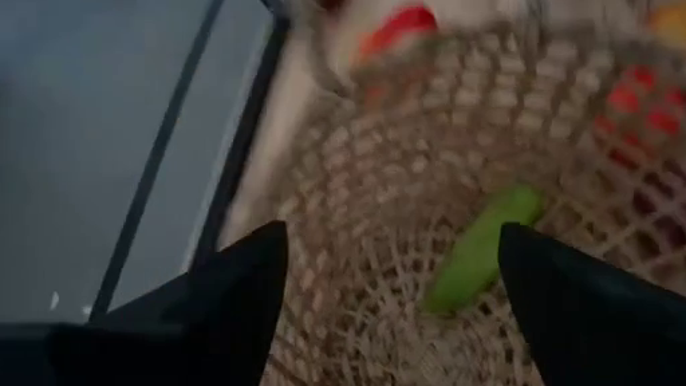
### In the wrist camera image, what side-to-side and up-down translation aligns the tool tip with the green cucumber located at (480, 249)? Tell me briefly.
The move is 80mm to the right and 116mm down.

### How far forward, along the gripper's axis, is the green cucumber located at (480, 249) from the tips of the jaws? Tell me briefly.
Roughly 198mm.

